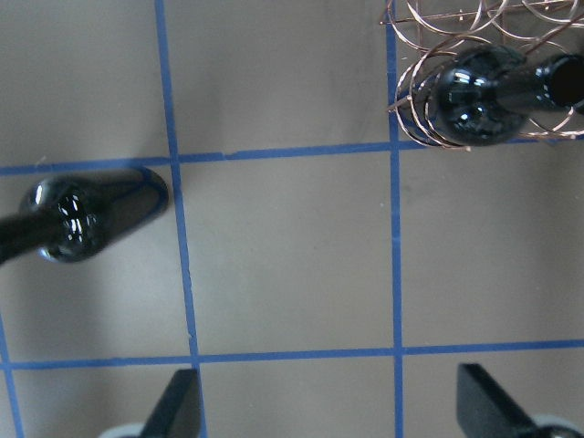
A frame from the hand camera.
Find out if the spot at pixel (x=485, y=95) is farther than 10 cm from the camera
yes
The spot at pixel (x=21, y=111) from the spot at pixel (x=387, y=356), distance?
about 50.4 cm
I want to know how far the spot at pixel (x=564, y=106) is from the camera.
about 20.9 cm
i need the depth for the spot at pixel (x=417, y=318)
about 49.4 cm
